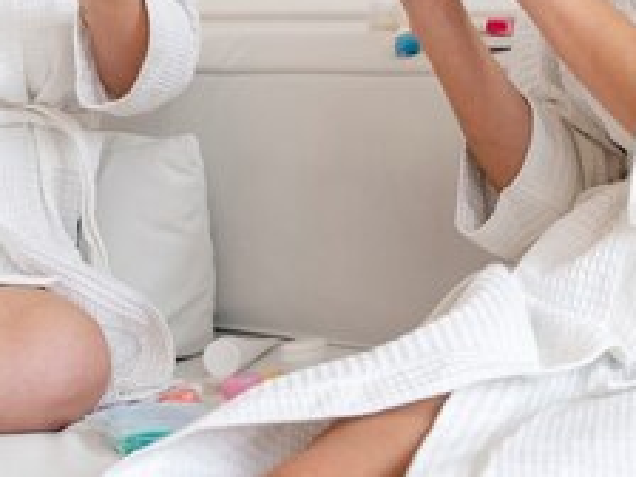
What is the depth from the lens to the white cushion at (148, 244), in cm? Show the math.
Edge pixels: (154, 136), (176, 357)
Physical size across the line of sight: about 23.3 cm
Apparent size = sqrt((176 - 154)^2 + (357 - 136)^2) = 222 px
Focal length: about 1790 px
Depth = focal length * physical size / apparent size = 1790 * 23.3 / 222 = 187.9 cm
